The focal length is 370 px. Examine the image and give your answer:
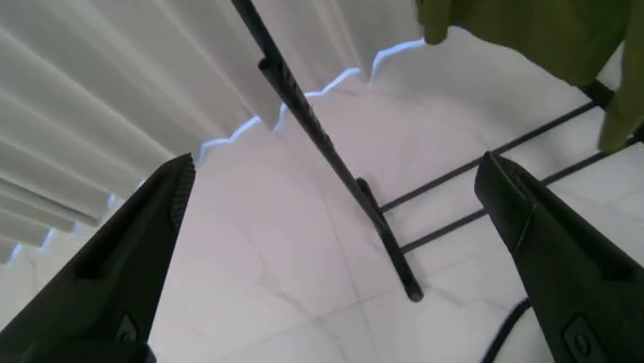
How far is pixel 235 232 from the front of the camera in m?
1.30

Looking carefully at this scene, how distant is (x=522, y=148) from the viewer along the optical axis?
1082 millimetres

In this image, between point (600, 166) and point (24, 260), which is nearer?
point (600, 166)

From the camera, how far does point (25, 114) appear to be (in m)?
1.12

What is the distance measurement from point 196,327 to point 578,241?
1251mm

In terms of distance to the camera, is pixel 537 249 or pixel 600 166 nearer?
pixel 537 249

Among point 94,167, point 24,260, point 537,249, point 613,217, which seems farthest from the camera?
point 24,260

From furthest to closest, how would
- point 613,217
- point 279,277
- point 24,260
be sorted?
point 24,260
point 279,277
point 613,217

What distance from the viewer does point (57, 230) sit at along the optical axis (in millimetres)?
1550

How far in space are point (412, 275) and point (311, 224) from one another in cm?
36.0

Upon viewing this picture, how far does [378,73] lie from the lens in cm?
140.1

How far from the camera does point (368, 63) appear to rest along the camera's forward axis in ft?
4.52

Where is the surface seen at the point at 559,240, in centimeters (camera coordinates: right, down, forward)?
(8.8, 2.2, 14.1)

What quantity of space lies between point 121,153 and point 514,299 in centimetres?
135.2

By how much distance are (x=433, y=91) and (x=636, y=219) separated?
0.65 m

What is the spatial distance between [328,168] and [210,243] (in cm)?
50.3

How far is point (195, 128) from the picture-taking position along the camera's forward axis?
1446 millimetres

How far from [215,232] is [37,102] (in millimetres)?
700

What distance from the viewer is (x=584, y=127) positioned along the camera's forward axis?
1.05 metres

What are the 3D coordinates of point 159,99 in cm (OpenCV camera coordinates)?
(-57.9, -28.9, 128.3)

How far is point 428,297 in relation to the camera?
39.27 inches

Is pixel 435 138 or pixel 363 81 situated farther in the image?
pixel 363 81

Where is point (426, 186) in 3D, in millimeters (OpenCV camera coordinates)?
(313, 15, 1126)
